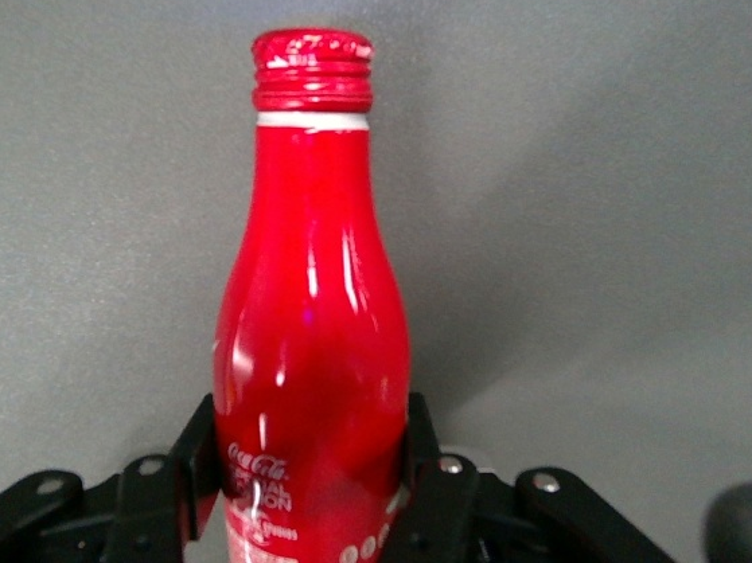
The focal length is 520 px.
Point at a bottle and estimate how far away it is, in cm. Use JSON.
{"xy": [311, 341], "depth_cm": 10.3}
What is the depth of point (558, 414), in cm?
16.5
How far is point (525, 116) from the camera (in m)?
0.148
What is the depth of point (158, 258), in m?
0.160
